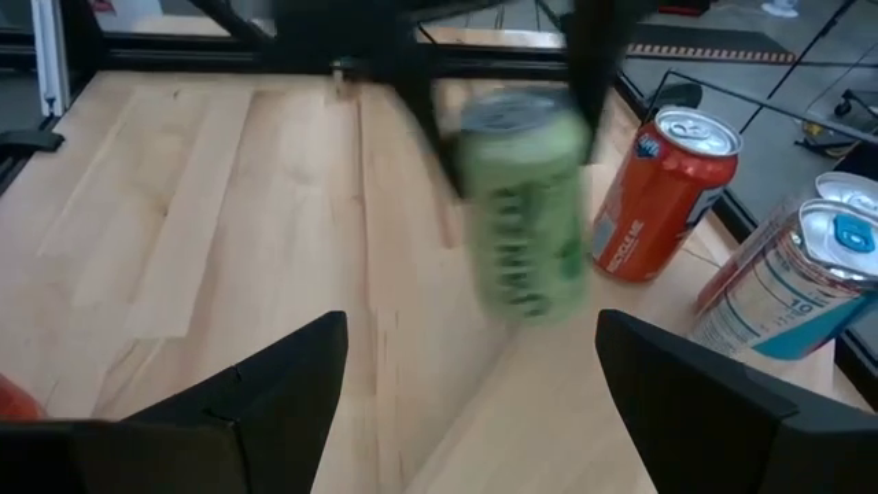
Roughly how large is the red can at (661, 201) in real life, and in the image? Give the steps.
Real size ≈ 12.9 cm
Edges: (623, 281), (704, 114)
Apparent size = √((704 - 623)² + (281 - 114)²) = 186 px
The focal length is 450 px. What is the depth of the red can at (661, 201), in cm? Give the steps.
Distance from the camera = focal length · real size / apparent size = 450 · 12.9 / 186 = 31.2 cm
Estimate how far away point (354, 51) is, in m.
0.171
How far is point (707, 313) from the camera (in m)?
0.267
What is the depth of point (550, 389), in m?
0.286
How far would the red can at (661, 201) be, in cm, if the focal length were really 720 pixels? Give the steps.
Distance from the camera = focal length · real size / apparent size = 720 · 12.9 / 186 = 49.9 cm
